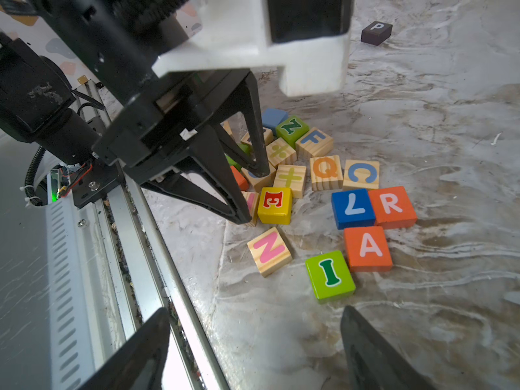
* **TCP correction for the dark block at <376, 33>:** right by 17.1 cm and up by 14.0 cm
